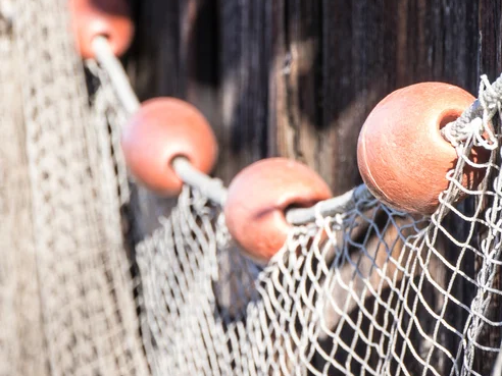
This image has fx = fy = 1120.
What is the distance between the camera and the orange float @ (413, 147)? Use centimeters.
=> I'd estimate 80.6 centimetres.
Not the pixel distance, the real one: how far is the point at (444, 120) from the point at (299, 232)? Use centimeters.
=> Approximately 22.8 centimetres.
Next, the distance between the orange float @ (413, 147) and the point at (443, 127). Use centimeters.
=> ~2.7 centimetres
I want the one farther from the camera, the point at (444, 120) or the point at (299, 232).
=> The point at (299, 232) lies farther out.
closer one? the point at (400, 32) / the point at (443, 127)
=> The nearer one is the point at (443, 127).
